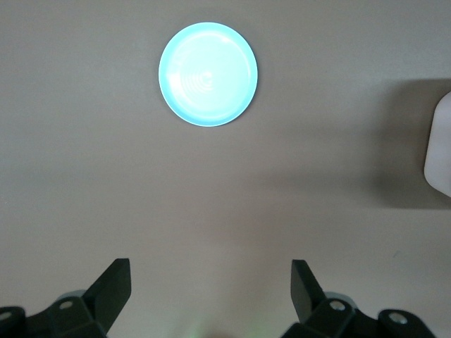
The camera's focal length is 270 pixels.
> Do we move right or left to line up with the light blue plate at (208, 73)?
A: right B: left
B: left
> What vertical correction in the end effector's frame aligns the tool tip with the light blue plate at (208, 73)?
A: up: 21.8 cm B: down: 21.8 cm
A: up: 21.8 cm
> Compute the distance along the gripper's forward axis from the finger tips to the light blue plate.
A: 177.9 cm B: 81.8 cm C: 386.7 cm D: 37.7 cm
D: 37.7 cm
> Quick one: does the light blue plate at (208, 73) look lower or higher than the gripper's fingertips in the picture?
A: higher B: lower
A: higher
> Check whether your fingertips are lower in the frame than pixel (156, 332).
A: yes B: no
B: no
